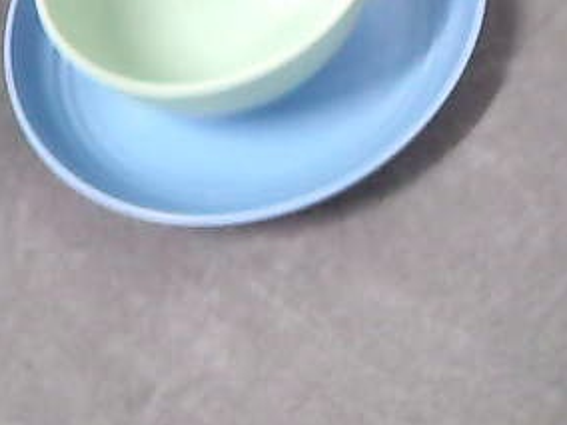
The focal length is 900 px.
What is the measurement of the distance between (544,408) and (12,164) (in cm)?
24.1

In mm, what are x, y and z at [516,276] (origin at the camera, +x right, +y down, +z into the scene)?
(83, 23, 333)

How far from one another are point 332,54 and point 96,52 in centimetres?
9.6

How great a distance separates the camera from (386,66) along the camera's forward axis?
373 millimetres

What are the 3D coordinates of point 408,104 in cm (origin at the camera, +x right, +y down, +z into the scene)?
(4.8, -4.2, 36.2)

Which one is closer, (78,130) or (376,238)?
(376,238)

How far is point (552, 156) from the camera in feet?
1.15

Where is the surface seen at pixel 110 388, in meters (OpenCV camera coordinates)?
(-0.067, 0.069, 0.343)

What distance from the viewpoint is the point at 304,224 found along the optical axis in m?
0.36

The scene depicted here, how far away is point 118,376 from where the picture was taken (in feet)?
1.13

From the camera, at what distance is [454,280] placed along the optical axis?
1.102ft

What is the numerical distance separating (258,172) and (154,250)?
53 mm

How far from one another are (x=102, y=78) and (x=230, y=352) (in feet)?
0.38

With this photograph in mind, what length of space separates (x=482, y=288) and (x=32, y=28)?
0.22 m

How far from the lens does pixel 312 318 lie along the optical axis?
0.34 m

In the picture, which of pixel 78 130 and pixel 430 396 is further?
pixel 78 130

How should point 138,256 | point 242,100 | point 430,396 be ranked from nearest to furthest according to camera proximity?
point 430,396 < point 242,100 < point 138,256

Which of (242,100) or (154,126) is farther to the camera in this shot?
(154,126)

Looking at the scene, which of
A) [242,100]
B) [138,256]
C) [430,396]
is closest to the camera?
[430,396]

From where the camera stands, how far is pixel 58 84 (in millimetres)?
394

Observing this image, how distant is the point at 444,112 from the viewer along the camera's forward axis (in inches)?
14.38

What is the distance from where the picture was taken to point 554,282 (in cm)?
33.0

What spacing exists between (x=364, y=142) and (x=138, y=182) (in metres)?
0.09
